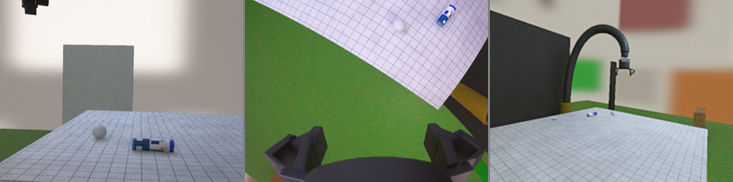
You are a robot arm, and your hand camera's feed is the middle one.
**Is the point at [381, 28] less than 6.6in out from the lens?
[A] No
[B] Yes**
A

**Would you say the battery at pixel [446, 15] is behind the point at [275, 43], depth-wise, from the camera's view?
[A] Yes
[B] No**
B

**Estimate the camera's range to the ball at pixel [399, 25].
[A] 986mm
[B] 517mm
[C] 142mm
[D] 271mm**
D

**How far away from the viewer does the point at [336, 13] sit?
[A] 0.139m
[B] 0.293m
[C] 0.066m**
B

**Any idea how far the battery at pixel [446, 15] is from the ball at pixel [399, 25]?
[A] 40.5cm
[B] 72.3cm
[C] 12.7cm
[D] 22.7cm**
C

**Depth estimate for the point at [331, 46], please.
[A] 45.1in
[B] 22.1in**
A

